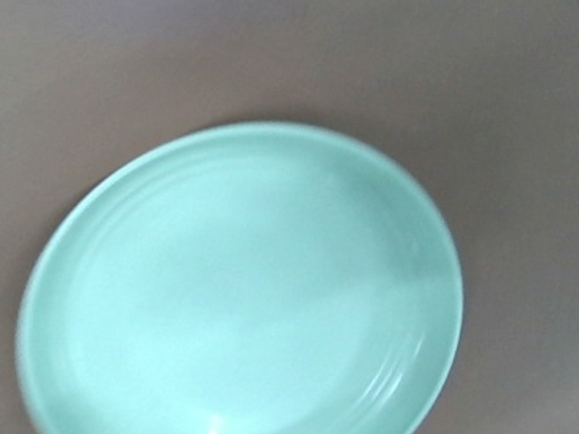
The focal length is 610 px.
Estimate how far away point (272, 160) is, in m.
0.252
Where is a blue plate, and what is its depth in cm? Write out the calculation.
Position in the image: (240, 312)
Endpoints: (30, 280), (454, 350)
Size in pixels = sqrt((454 - 30)**2 + (350 - 280)**2) = 430 px
Actual size ~ 19.6 cm
Distance from the camera = focal length * actual size / size in pixels = 610 * 19.6 / 430 = 27.8 cm
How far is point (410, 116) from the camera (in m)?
0.263
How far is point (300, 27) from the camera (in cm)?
24.1
